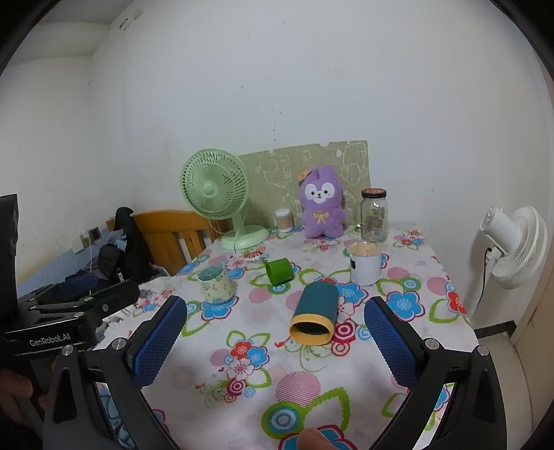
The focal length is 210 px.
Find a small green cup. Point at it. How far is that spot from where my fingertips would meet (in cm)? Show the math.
Where the fingertips would meet: at (277, 295), depth ≈ 12.9 cm
Small green cup: at (278, 271), depth ≈ 44.2 cm
Forward = object depth - fingertip depth = 44.2 - 12.9 = 31.3 cm
Right of the fingertips ≈ 0.5 cm
Down from the fingertips ≈ 3.6 cm
Total distance = √(forward² + right² + down²) = √(31.3² + 0.5² + 3.6²) = 31.5 cm
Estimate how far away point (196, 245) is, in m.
0.914
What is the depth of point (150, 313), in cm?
41.5
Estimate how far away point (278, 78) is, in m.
0.566
